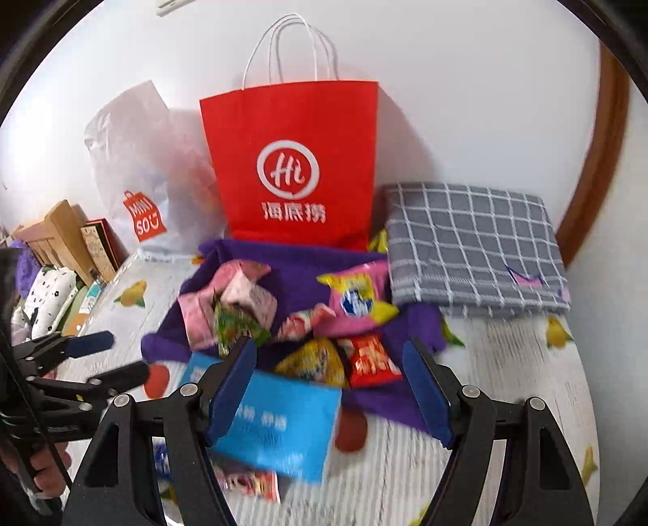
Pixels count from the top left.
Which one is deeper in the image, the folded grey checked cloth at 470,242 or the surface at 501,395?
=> the folded grey checked cloth at 470,242
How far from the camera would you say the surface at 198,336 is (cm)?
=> 27.4 centimeters
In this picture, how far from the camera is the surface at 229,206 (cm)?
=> 35.1 centimeters
